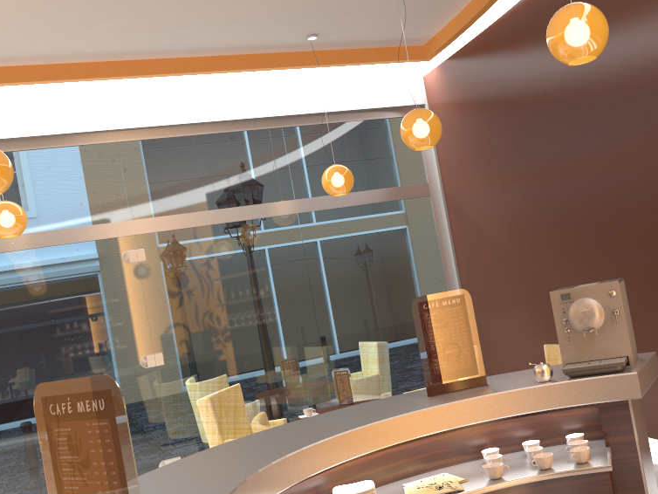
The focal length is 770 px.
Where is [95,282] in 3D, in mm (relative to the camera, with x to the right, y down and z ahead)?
(-2159, 331, 7297)

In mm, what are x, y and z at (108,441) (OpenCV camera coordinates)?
(-342, 303, 1214)

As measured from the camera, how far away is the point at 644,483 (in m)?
2.85

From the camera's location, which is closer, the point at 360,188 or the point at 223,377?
the point at 223,377

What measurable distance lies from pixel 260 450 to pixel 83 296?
16.5 ft

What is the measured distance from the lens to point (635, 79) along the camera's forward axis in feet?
17.1

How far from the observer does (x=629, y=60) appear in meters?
5.27

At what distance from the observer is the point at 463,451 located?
3.08 metres

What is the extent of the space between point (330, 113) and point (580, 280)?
3.27 m

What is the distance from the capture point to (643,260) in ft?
17.9

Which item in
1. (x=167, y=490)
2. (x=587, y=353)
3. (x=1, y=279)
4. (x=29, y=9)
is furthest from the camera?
(x=1, y=279)

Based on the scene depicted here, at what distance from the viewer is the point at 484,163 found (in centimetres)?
760

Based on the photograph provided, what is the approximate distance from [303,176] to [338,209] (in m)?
0.50

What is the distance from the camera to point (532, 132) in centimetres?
673

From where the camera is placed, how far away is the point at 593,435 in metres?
3.03

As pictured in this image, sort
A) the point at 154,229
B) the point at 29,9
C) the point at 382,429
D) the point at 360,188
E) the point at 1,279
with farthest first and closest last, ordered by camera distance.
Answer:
the point at 360,188 → the point at 154,229 → the point at 1,279 → the point at 29,9 → the point at 382,429

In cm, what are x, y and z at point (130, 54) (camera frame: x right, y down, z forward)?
(-174, -169, 699)

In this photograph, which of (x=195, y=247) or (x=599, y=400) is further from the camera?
(x=195, y=247)

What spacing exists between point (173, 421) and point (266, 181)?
254 cm

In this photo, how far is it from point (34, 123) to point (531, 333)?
497 cm

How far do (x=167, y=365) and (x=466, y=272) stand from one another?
3.24 meters

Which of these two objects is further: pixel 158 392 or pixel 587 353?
pixel 158 392

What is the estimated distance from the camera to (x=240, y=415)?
6366mm
